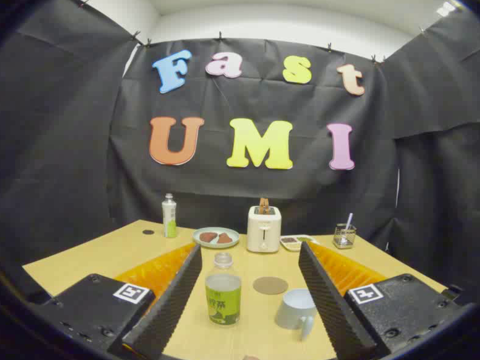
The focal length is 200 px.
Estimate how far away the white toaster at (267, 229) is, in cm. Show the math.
Real span ≈ 12.1 cm
Edges: (247, 228), (281, 230)
Span in the image = √((281 - 247)² + (230 - 228)²) = 34 px
Distance = focal length × real span / span in the image = 200 × 12.1 / 34 = 71.2 cm
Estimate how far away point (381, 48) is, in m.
1.085
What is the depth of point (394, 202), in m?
0.995
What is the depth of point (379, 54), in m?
1.087
